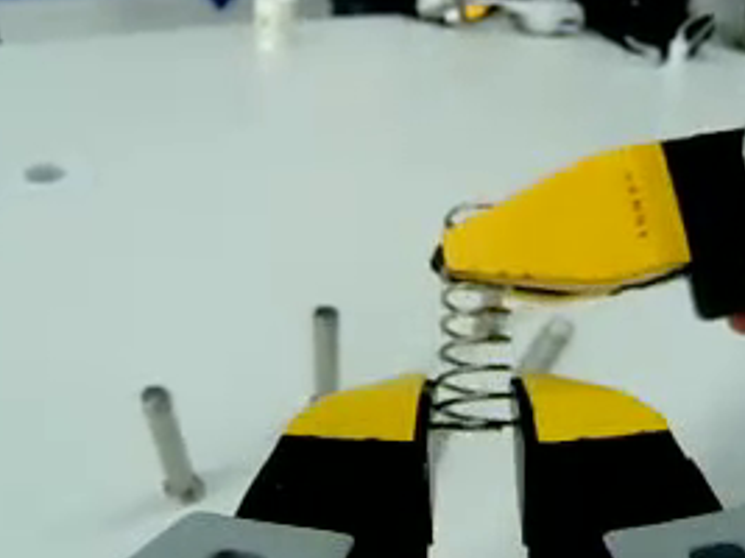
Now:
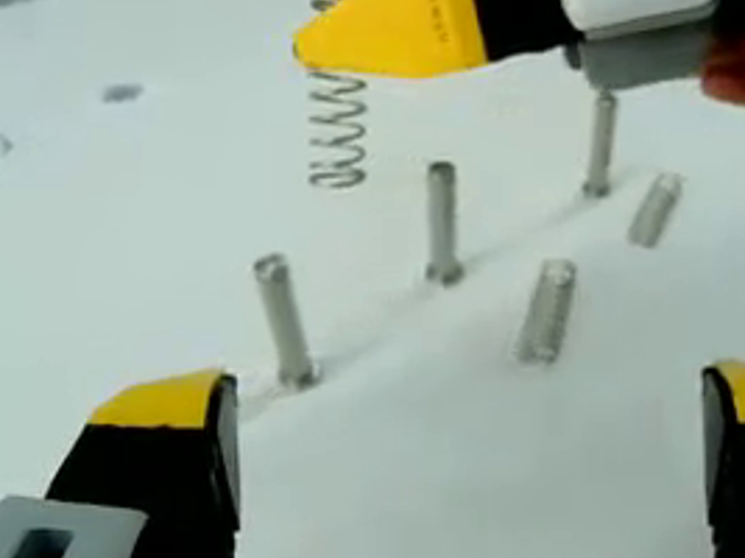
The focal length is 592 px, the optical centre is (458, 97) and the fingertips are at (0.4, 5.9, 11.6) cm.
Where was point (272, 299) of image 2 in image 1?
[156, 424]
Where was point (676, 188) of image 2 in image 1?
[567, 332]
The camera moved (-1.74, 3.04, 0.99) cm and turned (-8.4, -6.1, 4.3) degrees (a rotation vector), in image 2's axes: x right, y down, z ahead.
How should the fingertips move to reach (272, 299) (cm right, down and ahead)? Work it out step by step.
In image 1: (156, 424)
Lens distortion: too large to triangulate
Estimated depth ≈ 18.2 cm
Right of the camera ≈ -6.2 cm
Down from the camera ≈ 6.7 cm
Offset = (right, down, depth) - fingertips = (-6.2, 6.7, 18.2) - (0.4, 5.9, 11.6) = (-6.6, 0.8, 6.6) cm
Is that point where the fingertips would close? no
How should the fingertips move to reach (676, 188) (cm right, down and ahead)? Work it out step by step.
In image 1: (567, 332)
Lens distortion: too large to triangulate
Estimated depth ≈ 30.9 cm
Right of the camera ≈ 12.0 cm
Down from the camera ≈ 5.0 cm
Offset = (right, down, depth) - fingertips = (12.0, 5.0, 30.9) - (0.4, 5.9, 11.6) = (11.6, -0.9, 19.3) cm
Is that point where the fingertips would close? no
